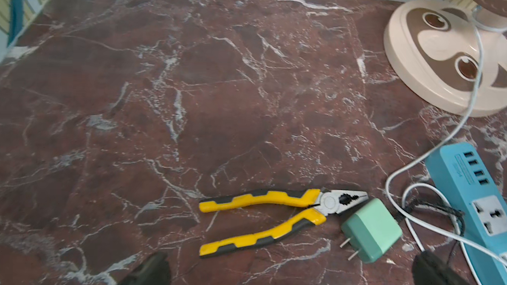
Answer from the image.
Check the distance from my fingertips to the green plug. [metres] Tell me briefly.
I'd put it at 0.182 m.
What is the lateral distance, with direction, from the gripper tips to the yellow-handled pliers? [metres] Tell me briefly.
About 0.045 m right, I think.
0.2 m forward along the gripper axis — would that still leave it short of the yellow-handled pliers? True or false?
False
